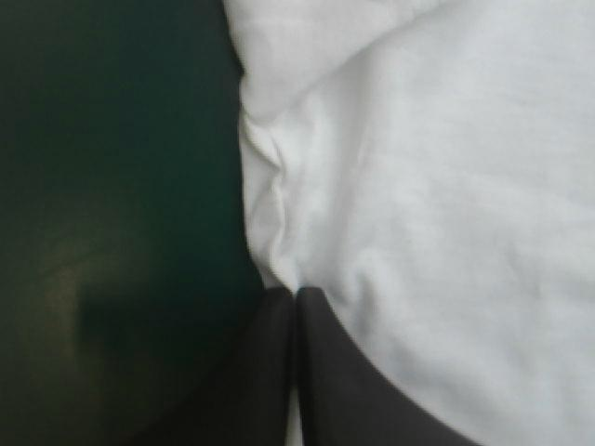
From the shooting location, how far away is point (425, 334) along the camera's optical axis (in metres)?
0.12

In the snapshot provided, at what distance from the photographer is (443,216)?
121mm

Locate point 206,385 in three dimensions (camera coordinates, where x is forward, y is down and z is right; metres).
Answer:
(0.074, 0.030, -0.014)

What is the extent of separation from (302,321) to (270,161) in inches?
1.55

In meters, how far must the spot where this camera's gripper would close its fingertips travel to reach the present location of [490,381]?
0.05

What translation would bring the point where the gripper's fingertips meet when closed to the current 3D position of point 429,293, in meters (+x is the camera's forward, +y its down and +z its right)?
(0.001, -0.007, 0.034)

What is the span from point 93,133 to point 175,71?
24 mm

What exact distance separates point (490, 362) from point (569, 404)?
2.7 cm

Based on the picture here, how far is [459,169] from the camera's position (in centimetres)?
12.2

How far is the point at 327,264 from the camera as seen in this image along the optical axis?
0.12 metres

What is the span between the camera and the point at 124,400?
4.56 inches

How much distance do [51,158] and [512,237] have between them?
117 mm

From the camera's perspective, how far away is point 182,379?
117 mm

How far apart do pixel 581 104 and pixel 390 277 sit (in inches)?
2.74

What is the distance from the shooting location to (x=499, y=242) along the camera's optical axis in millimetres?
122

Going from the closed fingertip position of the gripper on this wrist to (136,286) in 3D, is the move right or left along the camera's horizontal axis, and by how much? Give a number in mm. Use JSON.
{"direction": "left", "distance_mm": 40}

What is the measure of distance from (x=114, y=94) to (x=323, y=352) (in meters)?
0.07

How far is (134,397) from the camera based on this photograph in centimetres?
11.6

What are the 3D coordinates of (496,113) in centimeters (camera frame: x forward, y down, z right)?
(12.3, -2.3, 5.4)

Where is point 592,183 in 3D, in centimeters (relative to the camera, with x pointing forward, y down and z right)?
(12.5, -0.4, 8.0)

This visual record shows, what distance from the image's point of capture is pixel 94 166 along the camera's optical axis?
0.11 m
